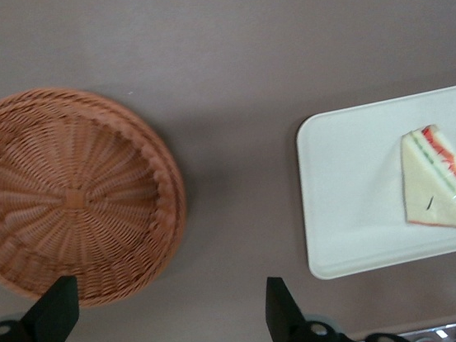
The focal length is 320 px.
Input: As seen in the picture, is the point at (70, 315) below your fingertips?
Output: yes
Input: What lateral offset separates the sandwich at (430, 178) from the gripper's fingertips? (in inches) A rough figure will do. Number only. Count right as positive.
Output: 13
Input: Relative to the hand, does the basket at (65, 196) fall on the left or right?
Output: left
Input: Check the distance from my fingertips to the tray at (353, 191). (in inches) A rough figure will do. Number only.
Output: 16
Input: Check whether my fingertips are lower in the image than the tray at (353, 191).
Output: yes
